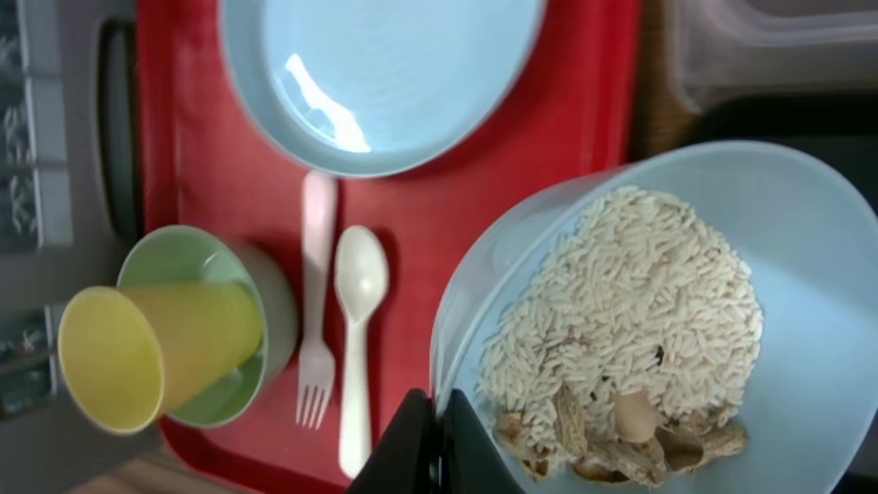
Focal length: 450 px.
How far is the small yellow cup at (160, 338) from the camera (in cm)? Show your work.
True size ≈ 6.5 cm
Endpoints: (158, 286), (163, 413)
Apparent size = √((163 - 158)² + (413 - 286)²) = 127 px
Distance from the camera = focal length · true size / apparent size = 450 · 6.5 / 127 = 23.0 cm
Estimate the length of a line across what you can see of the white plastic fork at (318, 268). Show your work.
True size ≈ 16.4 cm
Endpoints: (314, 428), (321, 173)
Apparent size = √((321 - 314)² + (428 - 173)²) = 255 px
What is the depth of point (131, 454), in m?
0.322
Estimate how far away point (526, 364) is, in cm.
13.5
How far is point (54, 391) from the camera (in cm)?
27.4
